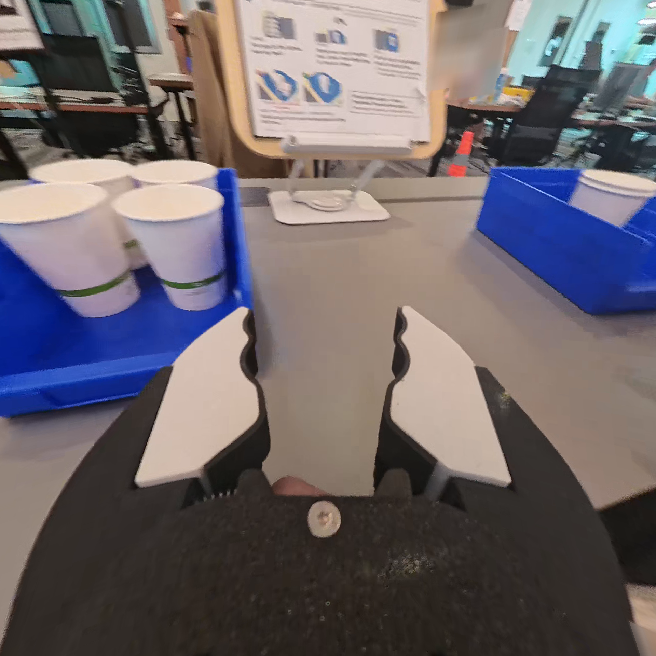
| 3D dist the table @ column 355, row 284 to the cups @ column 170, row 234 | 0.221 m. |
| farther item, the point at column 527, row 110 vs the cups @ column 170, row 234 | The point at column 527, row 110. |
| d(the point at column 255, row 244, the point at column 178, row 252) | 0.194 m. |
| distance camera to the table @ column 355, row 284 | 0.375 m. |
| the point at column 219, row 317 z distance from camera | 0.308 m. |
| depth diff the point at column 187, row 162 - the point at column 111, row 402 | 0.119 m. |
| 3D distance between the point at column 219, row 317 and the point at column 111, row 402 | 0.123 m. |
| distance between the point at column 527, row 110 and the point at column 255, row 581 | 3.292 m. |
